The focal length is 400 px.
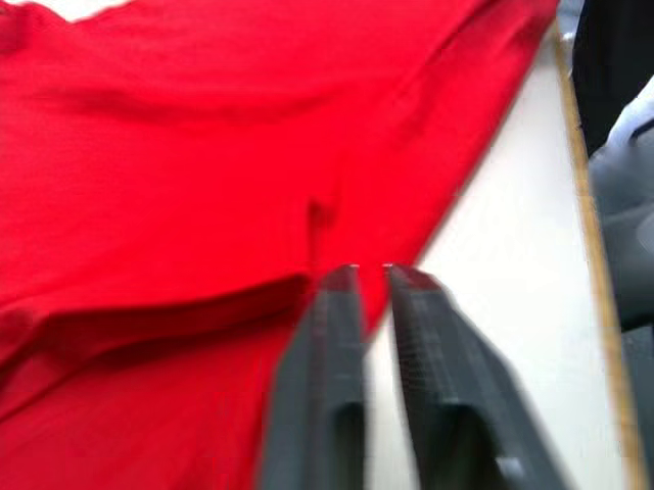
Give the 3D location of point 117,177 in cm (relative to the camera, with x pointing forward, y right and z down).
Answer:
(18.9, -10.0, -3.2)

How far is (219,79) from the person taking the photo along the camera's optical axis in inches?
9.00

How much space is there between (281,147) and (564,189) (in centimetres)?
12.8

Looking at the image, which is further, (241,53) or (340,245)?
(241,53)

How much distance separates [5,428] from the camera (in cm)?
12.3

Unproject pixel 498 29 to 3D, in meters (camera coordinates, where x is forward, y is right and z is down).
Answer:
(0.227, 0.097, -0.123)

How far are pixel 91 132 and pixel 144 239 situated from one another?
0.09m

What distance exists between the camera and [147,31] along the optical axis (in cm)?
27.5

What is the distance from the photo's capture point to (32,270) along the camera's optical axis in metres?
0.16

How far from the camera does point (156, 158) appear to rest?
0.644ft

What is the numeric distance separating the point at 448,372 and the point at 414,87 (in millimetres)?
179

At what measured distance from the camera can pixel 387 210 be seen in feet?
0.52

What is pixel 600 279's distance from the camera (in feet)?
0.47

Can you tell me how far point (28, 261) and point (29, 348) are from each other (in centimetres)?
5.3

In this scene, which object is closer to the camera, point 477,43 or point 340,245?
point 340,245

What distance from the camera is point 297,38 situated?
25.3cm

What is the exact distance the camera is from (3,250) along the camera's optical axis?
6.64 inches

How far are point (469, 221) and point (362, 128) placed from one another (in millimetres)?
71

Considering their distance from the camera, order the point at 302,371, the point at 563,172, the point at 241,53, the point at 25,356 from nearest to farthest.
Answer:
1. the point at 302,371
2. the point at 25,356
3. the point at 563,172
4. the point at 241,53

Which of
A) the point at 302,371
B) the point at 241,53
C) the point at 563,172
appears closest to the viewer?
the point at 302,371

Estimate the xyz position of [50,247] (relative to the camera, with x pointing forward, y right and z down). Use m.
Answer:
(0.169, -0.118, 0.001)

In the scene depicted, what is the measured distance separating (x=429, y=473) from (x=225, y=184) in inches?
5.70
